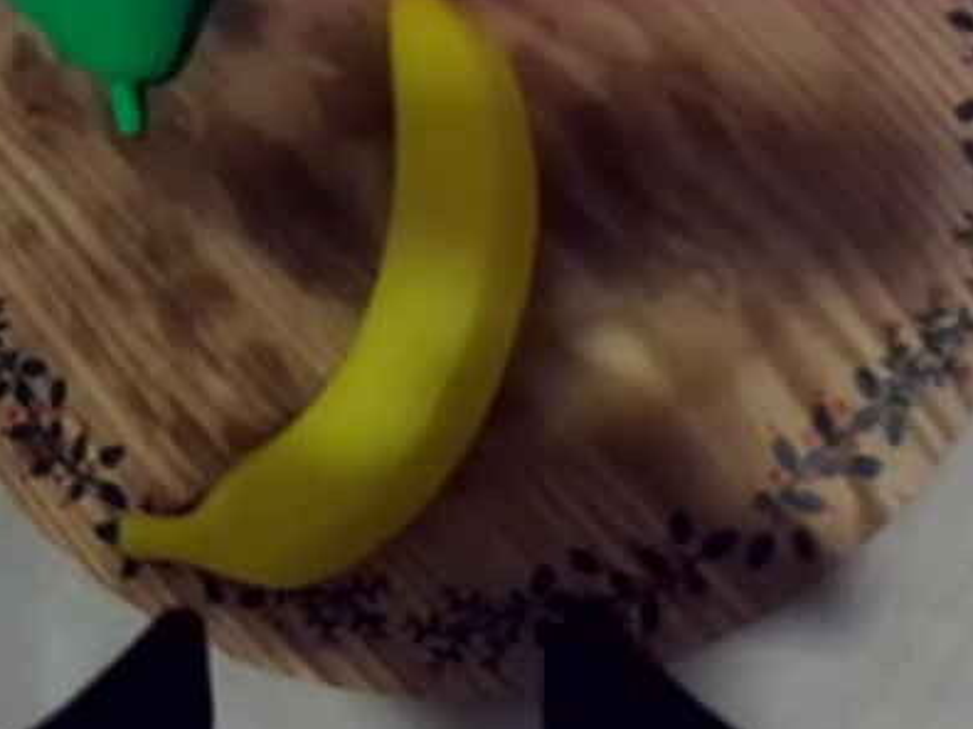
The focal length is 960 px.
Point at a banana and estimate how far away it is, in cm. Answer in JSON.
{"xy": [429, 326], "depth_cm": 18.5}
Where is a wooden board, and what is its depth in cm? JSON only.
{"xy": [745, 291], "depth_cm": 20.1}
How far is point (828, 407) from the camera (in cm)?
19.7
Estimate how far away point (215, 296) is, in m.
0.229
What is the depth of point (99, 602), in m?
0.248
